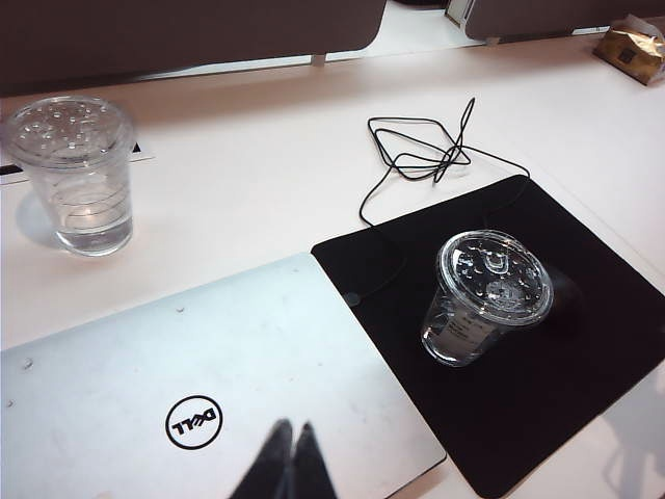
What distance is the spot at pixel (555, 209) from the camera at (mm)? About 638 millimetres
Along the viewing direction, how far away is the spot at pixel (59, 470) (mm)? About 315 millimetres
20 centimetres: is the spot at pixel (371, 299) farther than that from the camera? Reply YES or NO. YES
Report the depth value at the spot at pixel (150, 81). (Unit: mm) About 652 millimetres
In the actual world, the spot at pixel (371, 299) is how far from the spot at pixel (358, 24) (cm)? About 48.3 centimetres
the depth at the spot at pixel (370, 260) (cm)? About 51.1 centimetres
